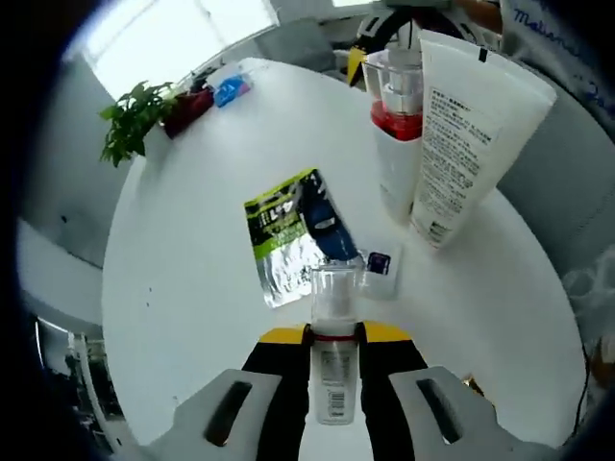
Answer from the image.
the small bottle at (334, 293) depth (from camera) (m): 0.108
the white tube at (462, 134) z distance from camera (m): 0.067
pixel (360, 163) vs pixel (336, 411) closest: pixel (336, 411)
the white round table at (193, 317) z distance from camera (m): 0.237
